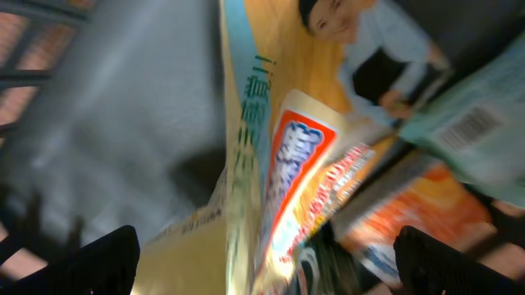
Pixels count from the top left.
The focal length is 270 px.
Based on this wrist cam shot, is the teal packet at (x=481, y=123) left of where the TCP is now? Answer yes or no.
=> no
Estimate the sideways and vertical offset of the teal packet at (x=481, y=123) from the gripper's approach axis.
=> 109 millimetres right; 25 millimetres up
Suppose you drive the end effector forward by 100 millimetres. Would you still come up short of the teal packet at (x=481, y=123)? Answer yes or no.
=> no
